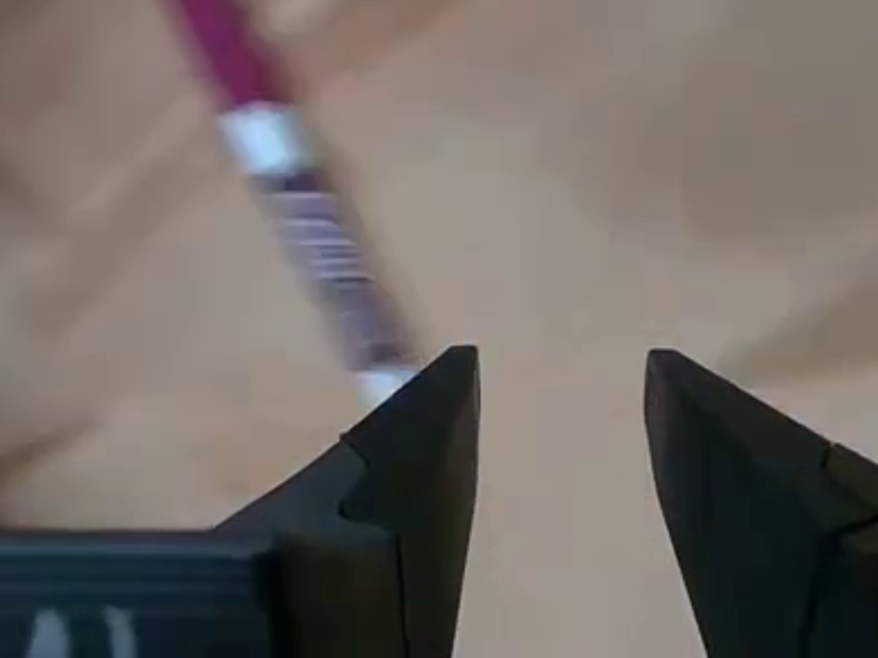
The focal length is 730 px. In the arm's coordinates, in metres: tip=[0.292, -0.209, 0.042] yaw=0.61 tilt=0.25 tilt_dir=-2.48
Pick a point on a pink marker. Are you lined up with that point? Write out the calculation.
Pink marker: at (263, 131)
Spot straight below the gripper: (609, 280)
Gap right in the image ≈ -0.077 m
Gap up in the image ≈ 0.027 m
Image right, in the arm's axes = (cos(yaw), sin(yaw)) = (cos(0.61), sin(0.61)) = (0.820, 0.573)
Image up, in the arm's axes = (-sin(yaw), cos(yaw)) = (-0.573, 0.820)
Move = gap right × image right + gap up × image up = -0.077 × (0.820, 0.573) + 0.027 × (-0.573, 0.820) = (-0.079, -0.022) m
Goal = tip + move = (0.292, -0.209) + (-0.079, -0.022) = (0.213, -0.231) m
Length of the move = √((-0.079)² + (-0.022)²) = 0.082 m
Lined up (within 0.02 m)? 0.082 ≥ 0.02, so no
